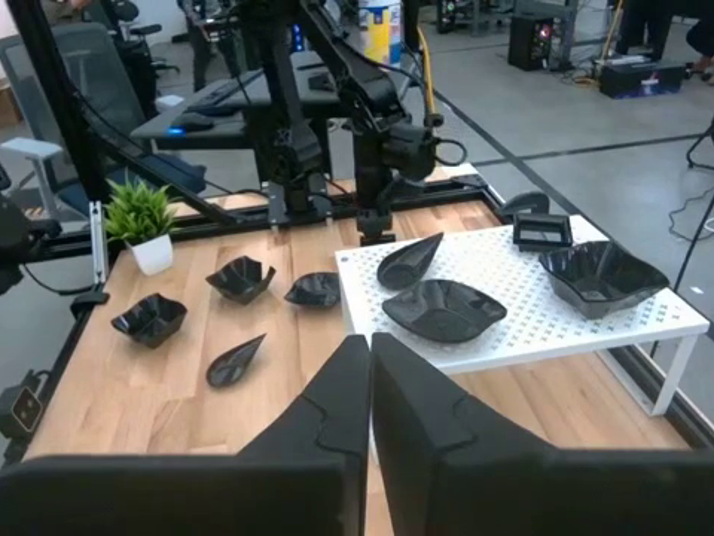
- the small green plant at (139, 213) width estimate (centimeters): 10.3
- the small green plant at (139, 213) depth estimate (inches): 31.0
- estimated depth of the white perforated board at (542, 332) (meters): 0.446
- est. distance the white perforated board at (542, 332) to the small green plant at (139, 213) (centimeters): 62.6
